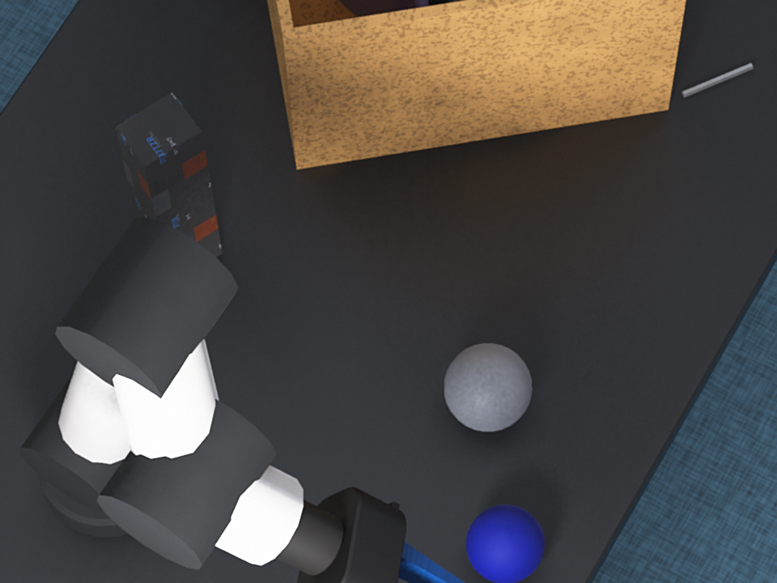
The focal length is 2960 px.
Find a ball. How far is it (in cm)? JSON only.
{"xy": [505, 544], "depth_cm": 216.6}
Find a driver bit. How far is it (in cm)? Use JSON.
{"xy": [717, 80], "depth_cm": 236.8}
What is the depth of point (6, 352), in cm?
229.2
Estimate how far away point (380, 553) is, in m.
1.915
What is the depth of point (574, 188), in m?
2.339
